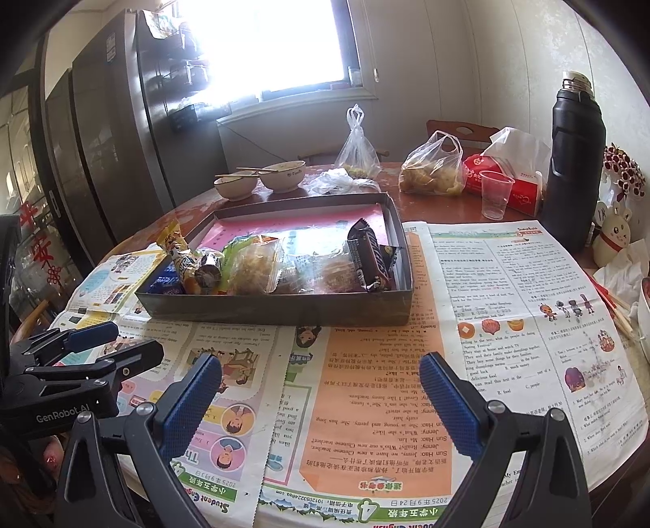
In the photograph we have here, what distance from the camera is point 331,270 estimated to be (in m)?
0.21

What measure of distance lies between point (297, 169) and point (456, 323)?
1.508 feet

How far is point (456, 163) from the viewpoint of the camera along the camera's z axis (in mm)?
398

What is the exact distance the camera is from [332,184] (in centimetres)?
43.6

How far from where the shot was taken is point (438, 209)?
0.39m

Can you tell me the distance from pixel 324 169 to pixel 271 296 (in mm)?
626

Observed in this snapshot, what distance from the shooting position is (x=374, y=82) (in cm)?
97.4

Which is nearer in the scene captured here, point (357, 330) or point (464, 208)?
point (357, 330)

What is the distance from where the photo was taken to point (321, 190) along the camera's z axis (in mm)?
464

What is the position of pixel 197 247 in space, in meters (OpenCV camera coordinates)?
(-0.197, -0.057, 0.356)

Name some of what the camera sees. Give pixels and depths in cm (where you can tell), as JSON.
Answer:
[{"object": "shallow dark box", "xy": [276, 313], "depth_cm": 21.6}, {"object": "red tissue pack", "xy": [524, 198], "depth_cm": 33.0}, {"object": "black flask", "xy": [575, 163]}, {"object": "clear-wrapped floss cake", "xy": [256, 268]}, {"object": "yellow packet", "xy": [179, 252], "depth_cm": 24.2}, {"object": "dark chocolate bar", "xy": [370, 260], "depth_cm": 20.1}]

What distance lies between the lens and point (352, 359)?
191mm

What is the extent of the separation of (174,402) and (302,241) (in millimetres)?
278

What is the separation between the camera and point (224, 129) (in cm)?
118.6

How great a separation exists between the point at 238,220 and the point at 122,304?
243mm

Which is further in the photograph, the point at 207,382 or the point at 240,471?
the point at 240,471

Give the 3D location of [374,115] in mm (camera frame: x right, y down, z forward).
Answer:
(280, -907, 1102)

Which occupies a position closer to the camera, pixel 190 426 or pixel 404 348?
pixel 190 426
